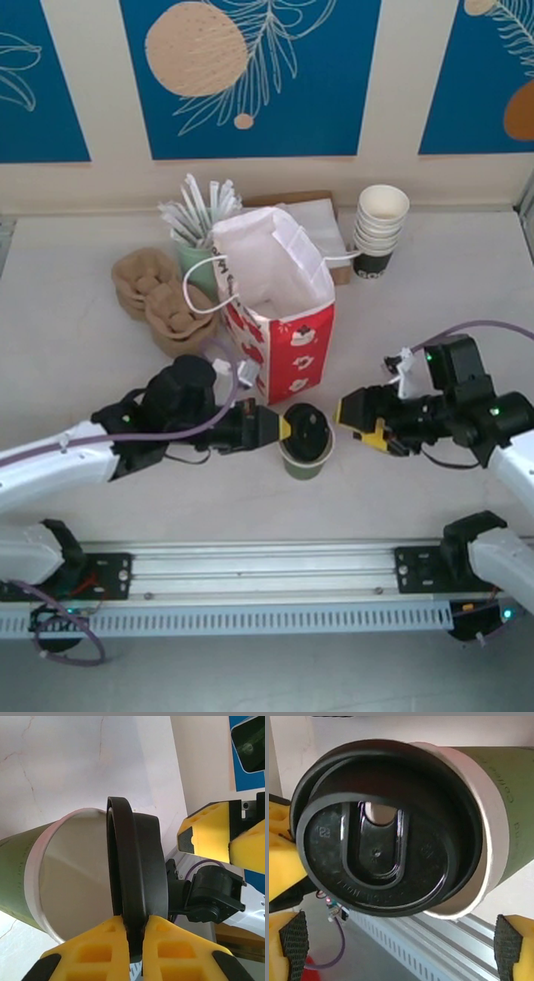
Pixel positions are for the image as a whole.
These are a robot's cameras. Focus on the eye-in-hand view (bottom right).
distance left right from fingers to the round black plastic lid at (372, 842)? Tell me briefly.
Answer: Estimate: 1.1 cm to the left.
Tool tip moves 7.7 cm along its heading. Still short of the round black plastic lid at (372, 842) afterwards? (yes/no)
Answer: no
